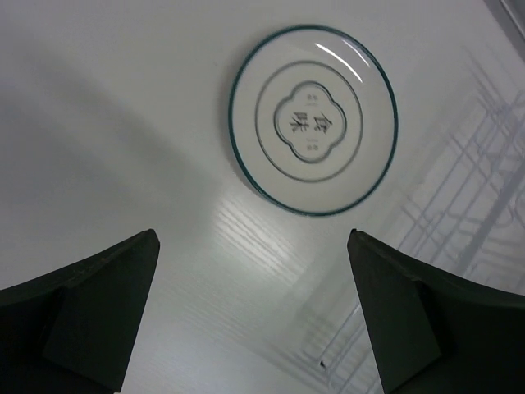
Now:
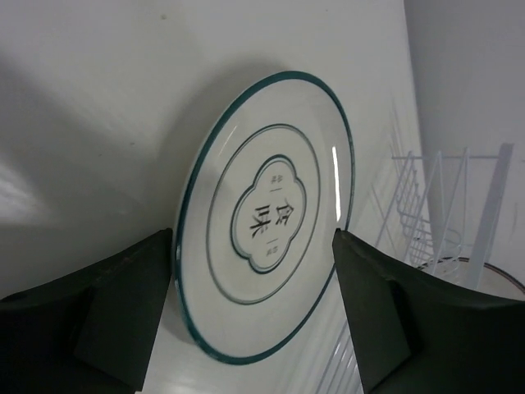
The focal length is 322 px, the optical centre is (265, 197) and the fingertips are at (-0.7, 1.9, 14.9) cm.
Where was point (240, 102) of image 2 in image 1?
[268, 40]
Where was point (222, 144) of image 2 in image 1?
[261, 66]
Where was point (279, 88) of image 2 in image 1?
[305, 37]
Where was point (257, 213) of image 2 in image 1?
[295, 116]
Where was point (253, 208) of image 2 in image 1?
[291, 112]
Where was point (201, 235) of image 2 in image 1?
[251, 116]
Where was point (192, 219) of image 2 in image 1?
[241, 104]
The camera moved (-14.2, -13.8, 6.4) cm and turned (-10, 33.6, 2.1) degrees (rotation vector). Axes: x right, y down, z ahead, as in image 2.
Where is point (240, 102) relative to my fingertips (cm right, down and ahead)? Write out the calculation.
Same point in image 1: (268, 40)
Lens distortion: small
Corrected for the turn = (268, 40) rotated by (10, -33.6, -2.1) degrees = (30, -79)
Disparity in x = 30 - 240 = -210 px
Pixels from centre = 30 - 265 = -235 px
Depth = (focal length · move right - pixels from centre · move ahead) / disparity = (322 · (-14.2) - (-235) · 6.4) / (-210) = (-4572.4 - (-1504)) / (-210) = -3068.4 / (-210) = 14.6 cm
Right of the camera = (x - centre x) · depth / focal length = (240 - 265) · 14.6 / 322 = -1.1 cm
Down from the camera = (y - centre y) · depth / focal length = (102 - 197) · 14.6 / 322 = -4.3 cm
Offset = (right, down, depth) - fingertips = (-1.1, -4.3, 14.6) - (-0.7, 1.9, 14.9) = (-0.4, -6.2, -0.3) cm
Between the fingers? no
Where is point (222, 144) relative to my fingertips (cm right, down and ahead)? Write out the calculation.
Same point in image 1: (261, 66)
Lens distortion: small
Corrected for the turn = (261, 66) rotated by (10, -33.6, -2.1) degrees = (23, -43)
Disparity in x = 23 - 222 = -199 px
Pixels from centre = 23 - 265 = -242 px
Depth = (focal length · move right - pixels from centre · move ahead) / disparity = (322 · (-14.2) - (-242) · 6.4) / (-199) = (-4572.4 - (-1548.8)) / (-199) = -3023.6 / (-199) = 15.2 cm
Right of the camera = (x - centre x) · depth / focal length = (222 - 265) · 15.2 / 322 = -2.0 cm
Down from the camera = (y - centre y) · depth / focal length = (144 - 197) · 15.2 / 322 = -2.5 cm
Offset = (right, down, depth) - fingertips = (-2.0, -2.5, 15.2) - (-0.7, 1.9, 14.9) = (-1.3, -4.4, 0.3) cm
Between the fingers? no
